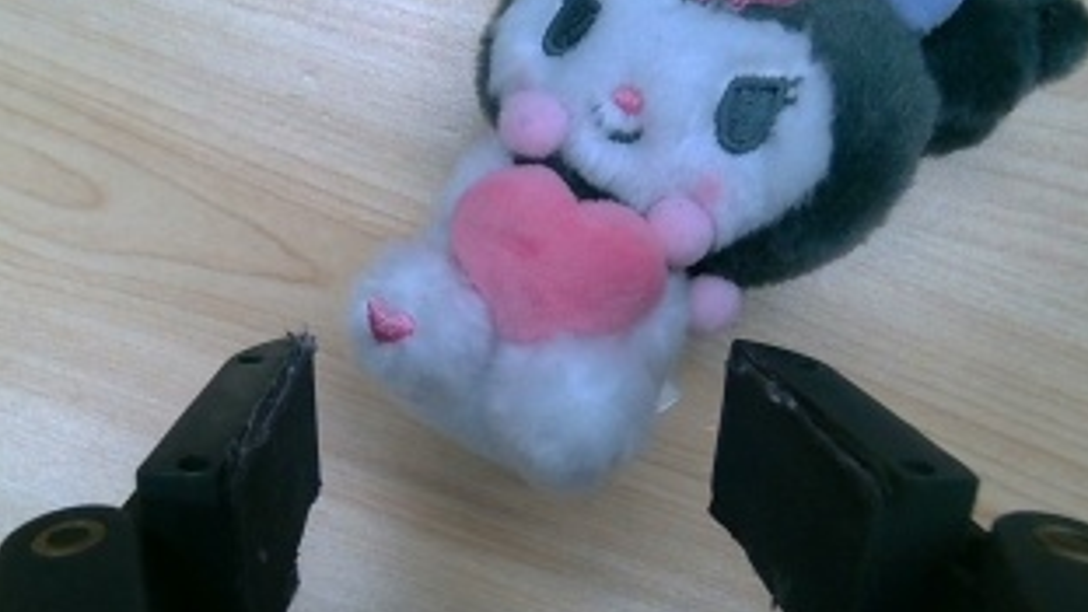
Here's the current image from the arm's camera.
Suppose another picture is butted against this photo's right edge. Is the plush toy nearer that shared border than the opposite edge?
Yes.
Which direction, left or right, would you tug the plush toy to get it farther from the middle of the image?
Right.
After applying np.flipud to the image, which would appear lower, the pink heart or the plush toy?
The plush toy.
